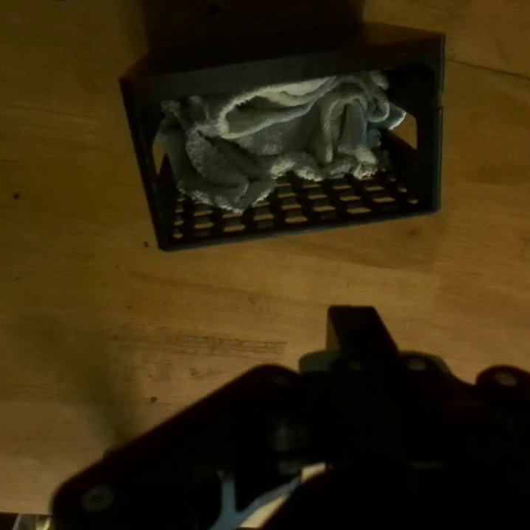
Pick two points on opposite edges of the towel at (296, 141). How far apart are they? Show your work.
Real span ≈ 12.1 cm
Edges: (169, 160), (381, 130)
Span in the image = √((381 − 169)² + (160 − 130)²) = 214 px
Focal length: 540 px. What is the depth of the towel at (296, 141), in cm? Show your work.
Distance = focal length × real span ÷ span in the image = 540 × 12.1 ÷ 214 = 30.5 cm
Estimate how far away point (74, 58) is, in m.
0.337
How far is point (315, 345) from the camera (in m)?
0.449
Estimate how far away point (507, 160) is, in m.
0.388
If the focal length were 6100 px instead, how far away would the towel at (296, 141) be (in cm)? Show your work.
Distance = focal length × real span ÷ span in the image = 6100 × 12.1 ÷ 214 = 344.9 cm
